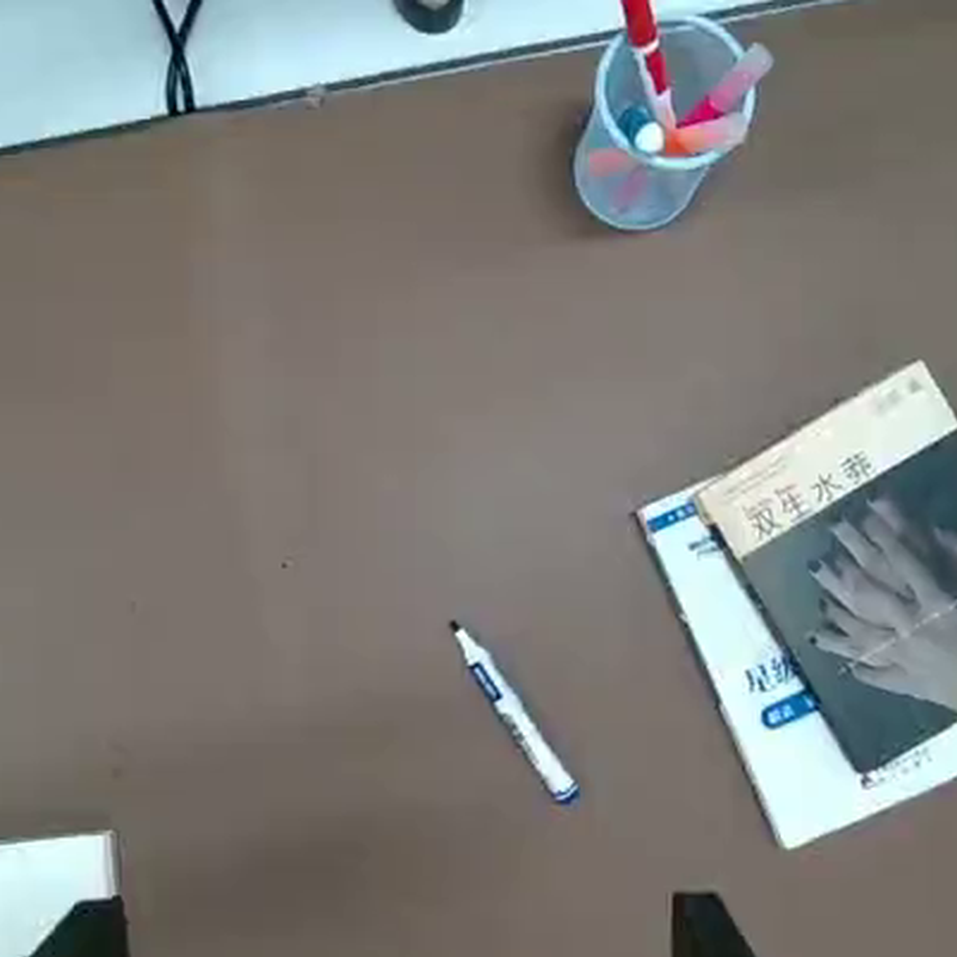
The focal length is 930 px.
Relative to the gripper, the marker @ (x=507, y=702) is on the right.
The axial distance from the jaws to the marker @ (x=507, y=702) is 42.8 cm.
